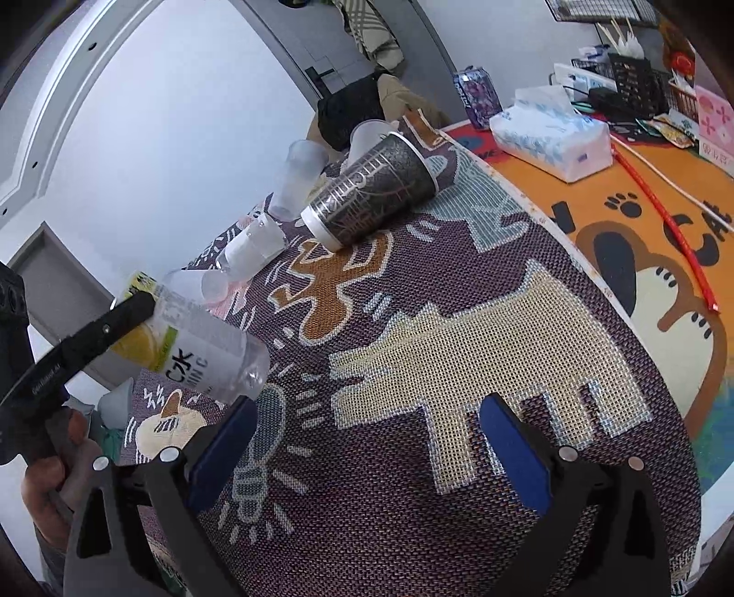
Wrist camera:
Prompt: How far is pixel (x=561, y=254) from where the picture was taken? (in centimeters)
Response: 16.1 centimetres

Prompt: Is it pixel (x=232, y=455) or pixel (x=176, y=429) that's closer to the camera?
Response: pixel (x=232, y=455)

Prompt: please estimate depth for pixel (x=297, y=212)
(in centimeters)
Response: 47.0 centimetres

